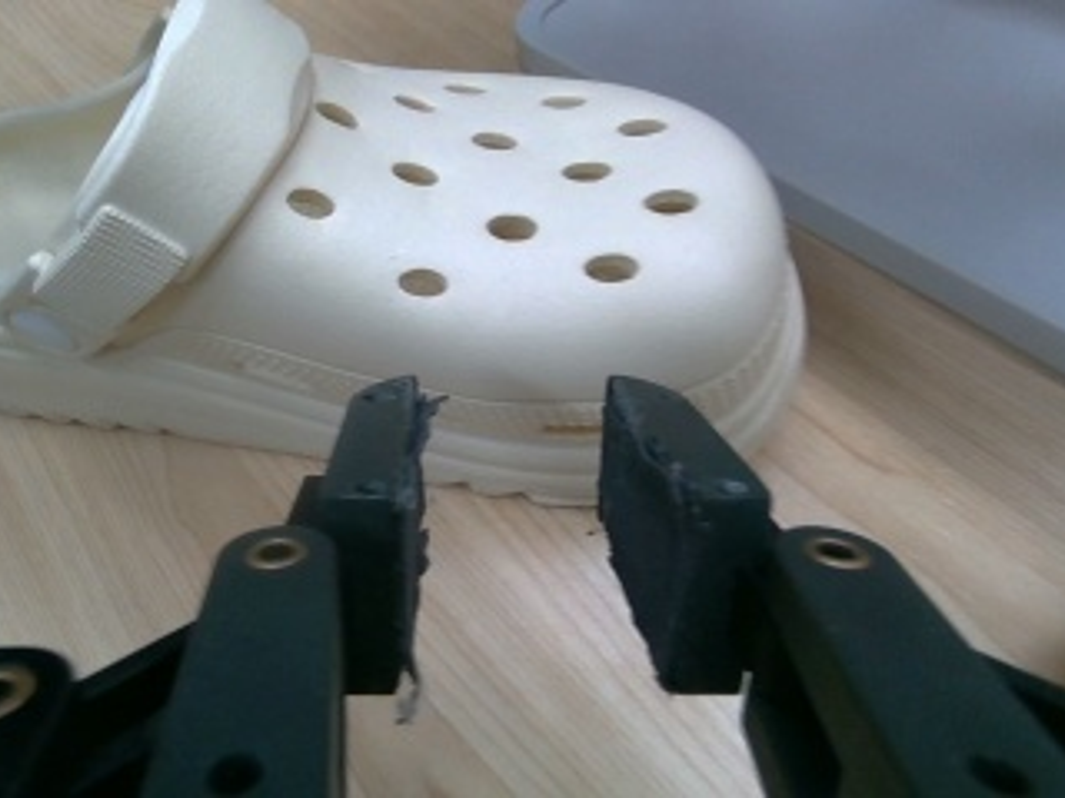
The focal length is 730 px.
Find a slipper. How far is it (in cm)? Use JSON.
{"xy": [281, 224], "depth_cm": 14.5}
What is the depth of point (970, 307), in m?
0.185
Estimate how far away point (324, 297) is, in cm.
14.8
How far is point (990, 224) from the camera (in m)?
0.191
